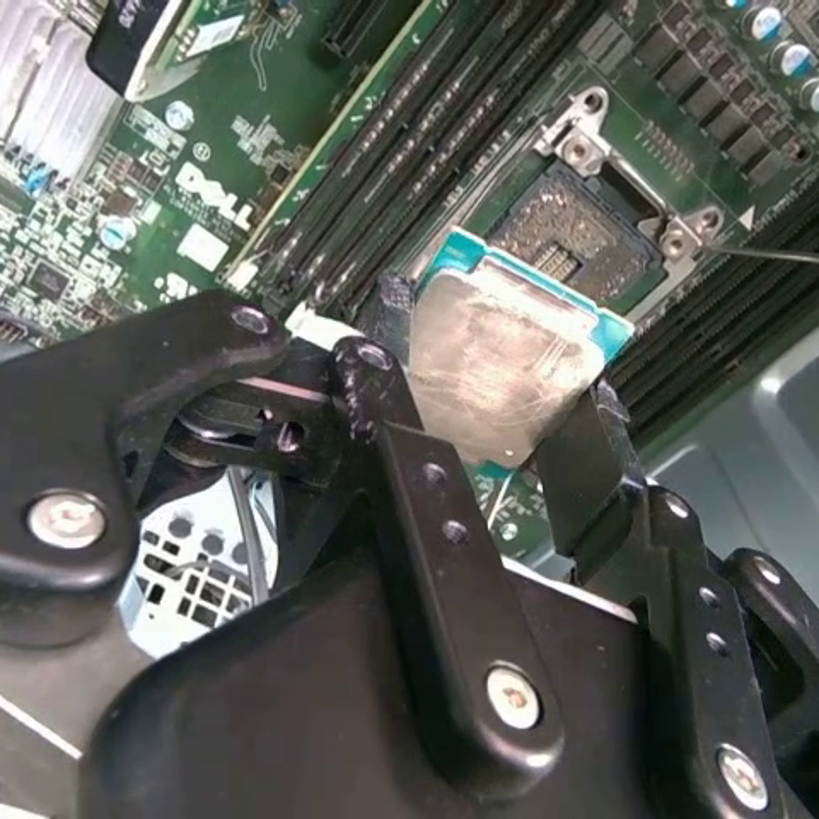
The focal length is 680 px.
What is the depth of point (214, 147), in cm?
20.8
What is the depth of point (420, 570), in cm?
7.1
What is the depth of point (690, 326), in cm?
24.2
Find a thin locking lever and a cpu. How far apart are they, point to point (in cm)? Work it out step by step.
Thin locking lever: at (804, 258), depth ≈ 20.9 cm
Cpu: at (500, 359), depth ≈ 14.3 cm
Difference across the image ≈ 10.6 cm
Depth difference = 20.9 - 14.3 = 6.6 cm
Total distance = √(difference across the image² + depth difference²) = √(10.6² + 6.6²) = 12.5 cm
